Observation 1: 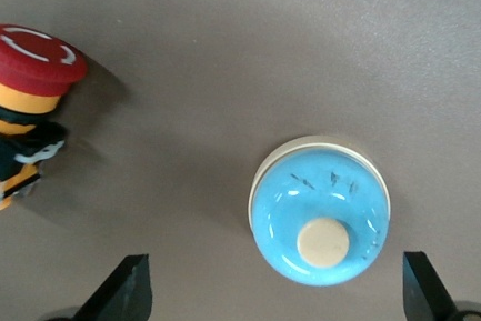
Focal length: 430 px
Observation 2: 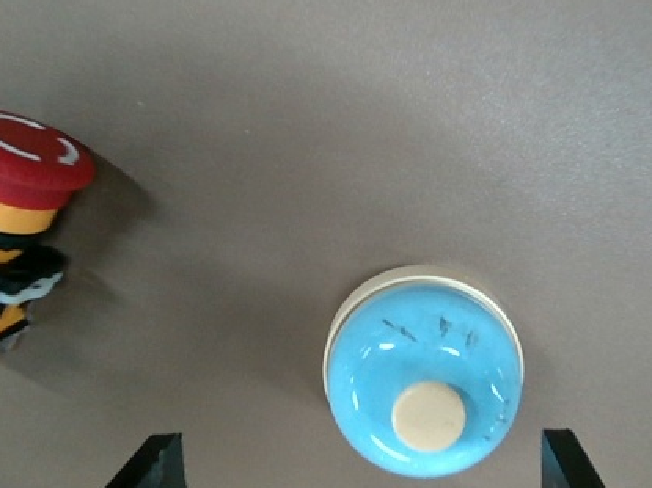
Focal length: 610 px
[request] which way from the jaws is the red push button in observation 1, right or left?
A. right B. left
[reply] B.
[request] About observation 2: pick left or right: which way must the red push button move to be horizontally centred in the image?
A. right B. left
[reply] A.
